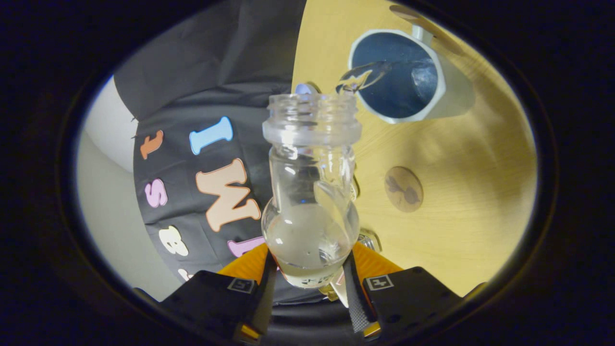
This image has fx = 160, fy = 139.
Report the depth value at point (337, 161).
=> About 6.9 cm.
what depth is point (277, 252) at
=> About 8.9 cm.
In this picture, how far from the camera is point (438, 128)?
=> About 12.6 cm.
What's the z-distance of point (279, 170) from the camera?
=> About 7.2 cm.
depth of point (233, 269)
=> About 8.2 cm.
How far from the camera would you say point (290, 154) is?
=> About 6.5 cm.
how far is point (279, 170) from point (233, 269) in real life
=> About 8.6 cm.
